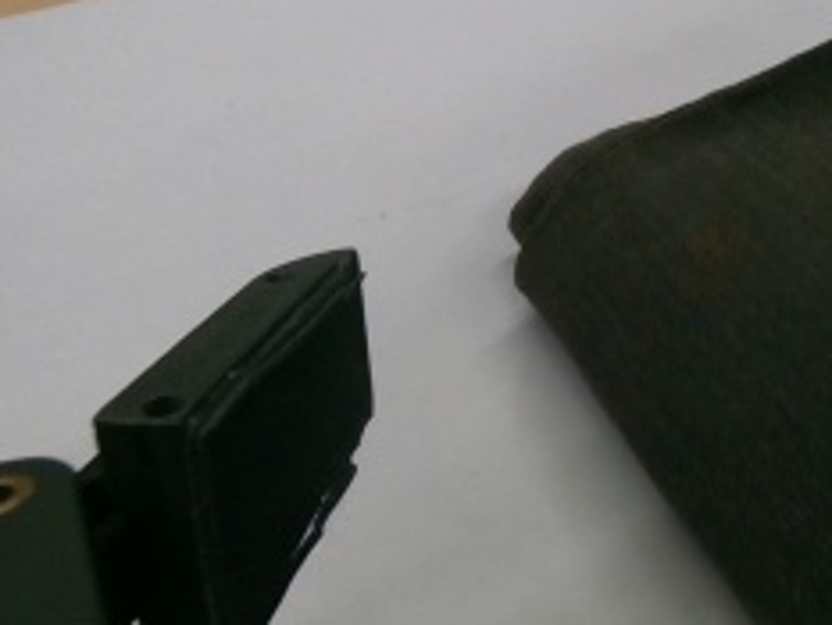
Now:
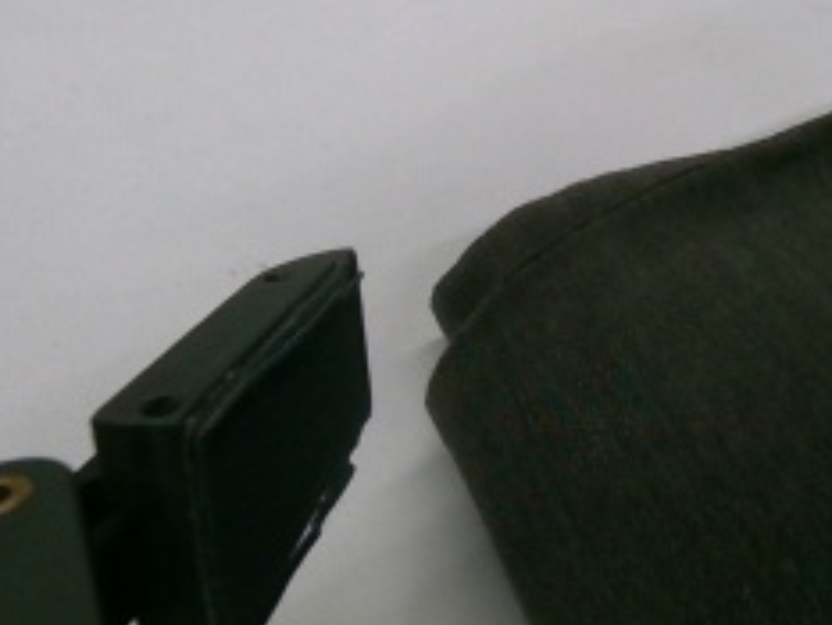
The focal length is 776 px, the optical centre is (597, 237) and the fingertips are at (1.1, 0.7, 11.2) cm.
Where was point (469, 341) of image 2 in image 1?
[545, 226]
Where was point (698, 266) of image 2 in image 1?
[691, 164]
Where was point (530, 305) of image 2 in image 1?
[582, 197]
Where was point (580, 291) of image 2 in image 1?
[615, 184]
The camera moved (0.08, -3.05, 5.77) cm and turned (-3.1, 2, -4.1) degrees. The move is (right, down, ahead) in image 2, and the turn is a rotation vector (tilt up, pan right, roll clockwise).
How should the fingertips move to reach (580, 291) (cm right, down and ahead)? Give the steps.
Same point in image 1: (615, 184)
Lens distortion: small
With the camera's turn undone = (615, 184) rotated by (3.1, -2, 4.1) degrees = (593, 142)
Disparity in y = 142 − 291 = -149 px
Pixels from centre = 142 − 237 = -95 px
Depth = (focal length × move down − pixels from centre × move ahead) ÷ disparity = (776 × (-3.05) − (-95) × 5.77) ÷ (-149) = (-2366.8 − (-548.15)) ÷ (-149) = -1818.65 ÷ (-149) = 12.2 cm
Right of the camera = (x − centre x) × depth ÷ focal length = (580 − 597) × 12.2 ÷ 776 = -0.3 cm
Down from the camera = (y − centre y) × depth ÷ focal length = (291 − 237) × 12.2 ÷ 776 = 0.8 cm
Offset = (right, down, depth) − fingertips = (-0.3, 0.8, 12.2) − (1.1, 0.7, 11.2) = (-1.4, 0.1, 1.0) cm
Between the fingers? maybe
